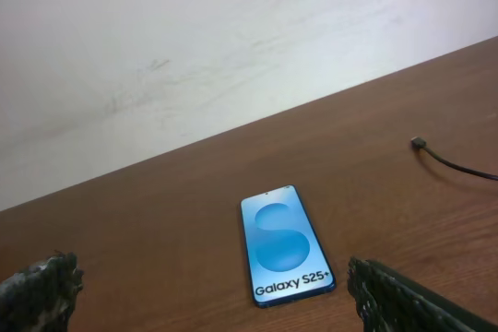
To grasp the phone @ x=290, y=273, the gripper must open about 8 centimetres.
